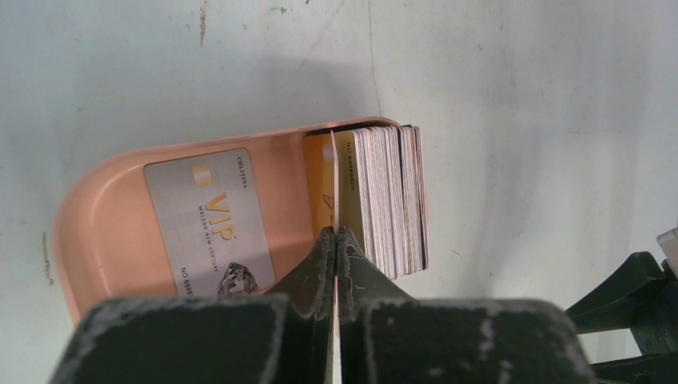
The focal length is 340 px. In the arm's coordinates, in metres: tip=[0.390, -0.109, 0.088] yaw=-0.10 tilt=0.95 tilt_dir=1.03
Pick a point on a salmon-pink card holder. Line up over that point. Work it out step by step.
Salmon-pink card holder: pixel (83, 208)
Where the gripper would land: (276, 216)
Gap right in the image ≈ -0.098 m
Gap up in the image ≈ 0.010 m
Image right, in the arm's axes = (cos(yaw), sin(yaw)) = (cos(-0.10), sin(-0.10)) = (0.995, -0.100)
Image up, in the arm's axes = (-sin(yaw), cos(yaw)) = (0.100, 0.995)
Move = gap right × image right + gap up × image up = -0.098 × (0.995, -0.100) + 0.010 × (0.100, 0.995) = (-0.097, 0.020) m
New position = tip + move = (0.390, -0.109) + (-0.097, 0.020) = (0.293, -0.089) m
Length of the move = √((-0.097)² + 0.020²) = 0.099 m
Lined up to begin with (within 0.02 m)? 0.099 ≥ 0.02, so no
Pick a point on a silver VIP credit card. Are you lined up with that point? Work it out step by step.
Silver VIP credit card: pixel (212, 220)
Where the gripper would land: (276, 216)
Gap right in the image ≈ -0.039 m
Gap up in the image ≈ -0.001 m
Image right, in the arm's axes = (cos(yaw), sin(yaw)) = (cos(-0.10), sin(-0.10)) = (0.995, -0.100)
Image up, in the arm's axes = (-sin(yaw), cos(yaw)) = (0.100, 0.995)
Move = gap right × image right + gap up × image up = -0.039 × (0.995, -0.100) + (-0.001) × (0.100, 0.995) = (-0.039, 0.003) m
New position = tip + move = (0.390, -0.109) + (-0.039, 0.003) = (0.351, -0.106) m
Length of the move = √((-0.039)² + 0.003²) = 0.039 m
Lined up (within 0.02 m)? 0.039 ≥ 0.02, so no
